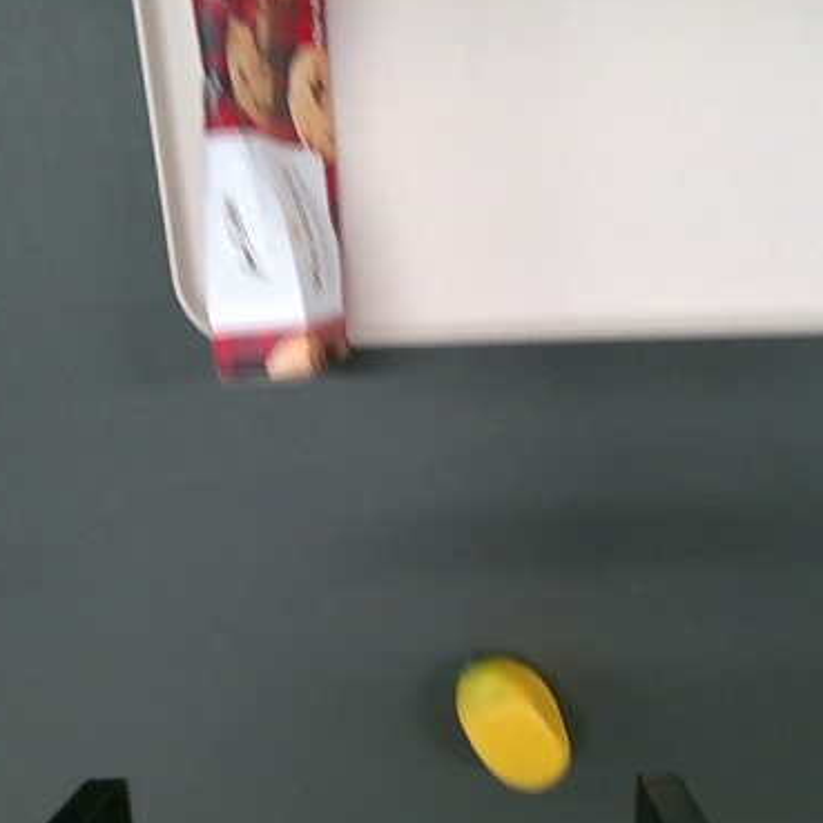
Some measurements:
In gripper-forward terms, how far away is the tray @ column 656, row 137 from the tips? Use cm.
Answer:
Estimated 25.0 cm.
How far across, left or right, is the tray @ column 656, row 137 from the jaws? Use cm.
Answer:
That's 10.9 cm to the right.
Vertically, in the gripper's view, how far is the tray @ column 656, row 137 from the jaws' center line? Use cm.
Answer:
That's 17.5 cm up, gripper frame.
